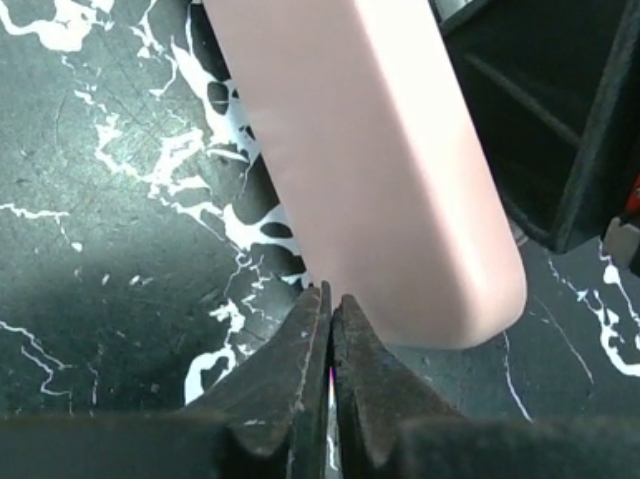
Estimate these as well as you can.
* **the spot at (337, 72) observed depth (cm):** 12.7
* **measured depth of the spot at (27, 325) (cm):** 17.4
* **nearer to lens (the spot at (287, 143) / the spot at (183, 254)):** spot at (287, 143)
